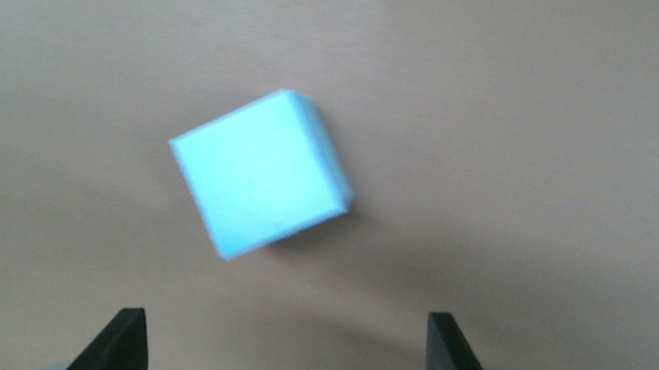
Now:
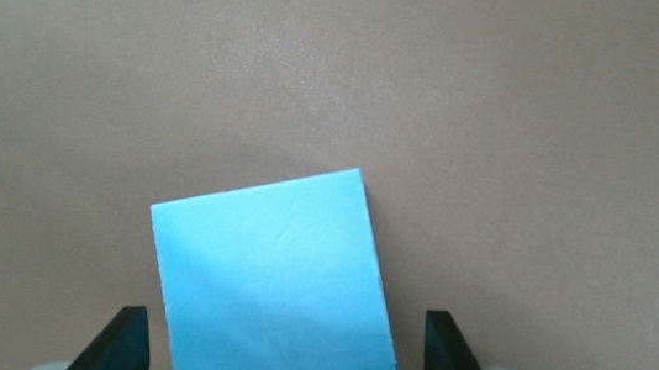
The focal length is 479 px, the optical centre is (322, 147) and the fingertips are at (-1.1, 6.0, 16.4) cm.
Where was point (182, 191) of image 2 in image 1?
[188, 126]
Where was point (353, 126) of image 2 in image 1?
[292, 50]
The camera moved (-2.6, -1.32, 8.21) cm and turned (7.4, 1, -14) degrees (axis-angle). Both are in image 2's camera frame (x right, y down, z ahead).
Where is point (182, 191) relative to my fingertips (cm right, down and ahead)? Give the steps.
In image 1: (188, 126)
Lens distortion: small
Corrected for the turn = (188, 126) rotated by (-7.4, -1, 14) degrees = (181, 154)
Disparity in y = 154 − 191 = -37 px
Pixels from centre = 154 − 147 = 7 px
Depth = (focal length × move down − pixels from centre × move ahead) ÷ disparity = (479 × (-1.32) − 7 × 8.21) ÷ (-37) = (-632.28 − 57.47) ÷ (-37) = -689.75 ÷ (-37) = 18.6 cm
Right of the camera = (x − centre x) × depth ÷ focal length = (182 − 322) × 18.6 ÷ 479 = -5.4 cm
Down from the camera = (y − centre y) × depth ÷ focal length = (191 − 147) × 18.6 ÷ 479 = 1.7 cm
From the fingertips = (right, down, depth) − fingertips = (-5.4, 1.7, 18.6) − (-1.1, 6.0, 16.4) = (-4.3, -4.3, 2.2) cm
Between the fingers? no
